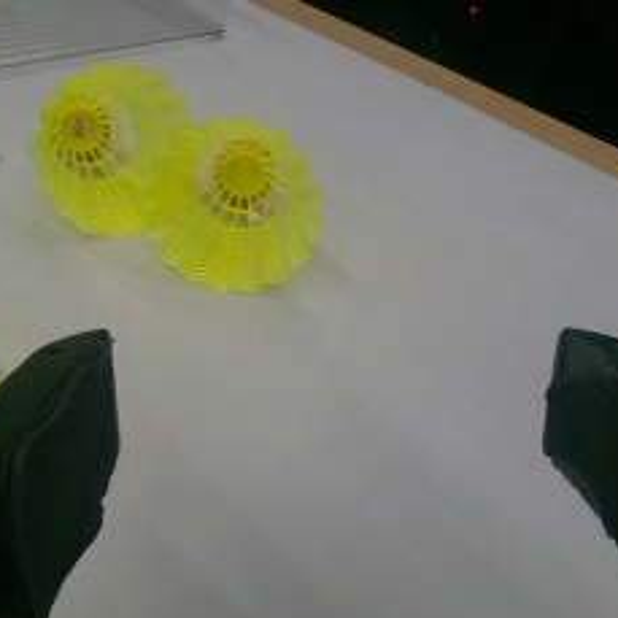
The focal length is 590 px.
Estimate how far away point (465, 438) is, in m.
0.193
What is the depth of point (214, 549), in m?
0.154
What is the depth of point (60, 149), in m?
0.222
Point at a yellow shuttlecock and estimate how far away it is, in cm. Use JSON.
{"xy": [114, 114], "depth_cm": 22.3}
